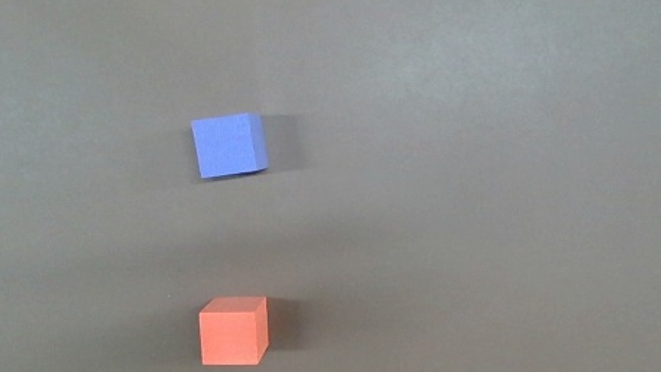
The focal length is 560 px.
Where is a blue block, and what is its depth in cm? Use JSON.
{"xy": [229, 142], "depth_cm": 58.2}
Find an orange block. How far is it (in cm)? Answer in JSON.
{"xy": [232, 323], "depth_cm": 61.1}
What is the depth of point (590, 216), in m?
0.64
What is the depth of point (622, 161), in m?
0.63
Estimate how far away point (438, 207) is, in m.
0.64
